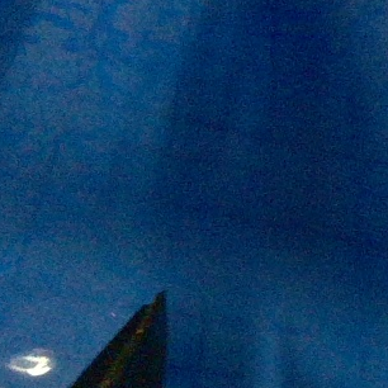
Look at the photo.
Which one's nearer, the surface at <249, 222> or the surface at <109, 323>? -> The surface at <109, 323>.
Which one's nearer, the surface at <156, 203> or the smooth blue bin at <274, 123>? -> The surface at <156, 203>.
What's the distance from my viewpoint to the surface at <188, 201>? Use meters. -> 0.301 meters.
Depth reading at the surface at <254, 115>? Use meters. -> 0.343 meters.
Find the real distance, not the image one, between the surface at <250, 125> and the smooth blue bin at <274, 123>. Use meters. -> 0.018 meters.
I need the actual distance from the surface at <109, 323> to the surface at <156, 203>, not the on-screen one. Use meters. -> 0.074 meters.
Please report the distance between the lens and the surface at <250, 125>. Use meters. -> 0.338 meters.
